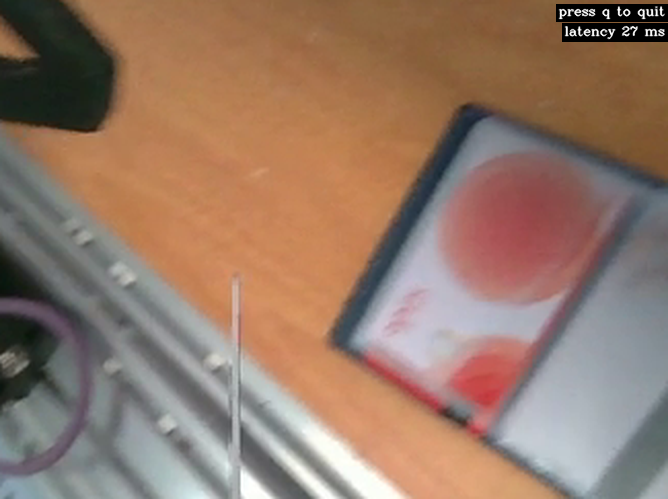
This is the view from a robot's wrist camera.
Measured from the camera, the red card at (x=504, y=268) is 27.5 cm away.
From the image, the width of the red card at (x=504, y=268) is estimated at 6.0 cm.
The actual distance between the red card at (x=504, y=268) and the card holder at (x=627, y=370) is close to 5.3 cm.
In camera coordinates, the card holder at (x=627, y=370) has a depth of 24.8 cm.
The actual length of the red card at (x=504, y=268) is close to 9.4 cm.
